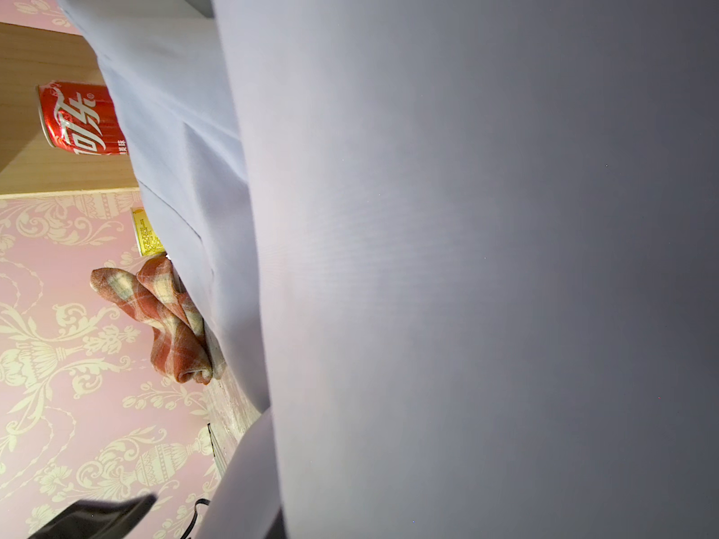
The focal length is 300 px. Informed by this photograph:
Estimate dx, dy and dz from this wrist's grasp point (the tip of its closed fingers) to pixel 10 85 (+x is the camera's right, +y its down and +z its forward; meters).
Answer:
(-0.418, -0.257, 0.245)

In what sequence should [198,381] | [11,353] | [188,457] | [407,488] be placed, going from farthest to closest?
[188,457], [11,353], [198,381], [407,488]

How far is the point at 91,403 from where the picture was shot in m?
0.596

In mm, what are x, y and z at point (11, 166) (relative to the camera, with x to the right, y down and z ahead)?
(-418, -115, 340)

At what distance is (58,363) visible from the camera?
566mm

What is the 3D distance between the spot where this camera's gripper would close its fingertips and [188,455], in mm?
810

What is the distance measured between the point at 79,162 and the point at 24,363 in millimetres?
422

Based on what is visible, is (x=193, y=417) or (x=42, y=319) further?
(x=193, y=417)

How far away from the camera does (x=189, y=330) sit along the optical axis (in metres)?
0.468

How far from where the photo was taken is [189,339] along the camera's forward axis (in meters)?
0.463

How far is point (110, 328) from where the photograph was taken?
615 mm

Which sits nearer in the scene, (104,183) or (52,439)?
(104,183)

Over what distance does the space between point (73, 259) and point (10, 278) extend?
94 mm

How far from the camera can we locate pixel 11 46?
13.54 inches

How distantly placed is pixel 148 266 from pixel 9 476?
1.536 ft

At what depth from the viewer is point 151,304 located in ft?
1.615

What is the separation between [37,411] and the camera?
548 millimetres

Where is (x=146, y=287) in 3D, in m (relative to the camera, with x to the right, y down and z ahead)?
(-0.348, 0.027, 0.477)

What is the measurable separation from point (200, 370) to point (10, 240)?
17.67 inches

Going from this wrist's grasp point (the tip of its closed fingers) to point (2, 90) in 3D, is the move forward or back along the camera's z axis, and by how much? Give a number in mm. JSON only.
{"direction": "forward", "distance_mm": 240}

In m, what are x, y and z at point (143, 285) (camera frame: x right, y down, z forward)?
(-0.356, 0.025, 0.480)

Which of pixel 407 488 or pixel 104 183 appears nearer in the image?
pixel 407 488

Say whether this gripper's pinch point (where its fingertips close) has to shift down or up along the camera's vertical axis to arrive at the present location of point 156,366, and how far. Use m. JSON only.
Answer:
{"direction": "down", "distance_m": 0.109}

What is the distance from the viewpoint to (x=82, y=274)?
58.8cm

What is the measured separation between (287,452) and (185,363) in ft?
1.509

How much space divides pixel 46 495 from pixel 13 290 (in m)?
0.370

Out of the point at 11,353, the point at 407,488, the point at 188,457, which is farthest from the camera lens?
the point at 188,457
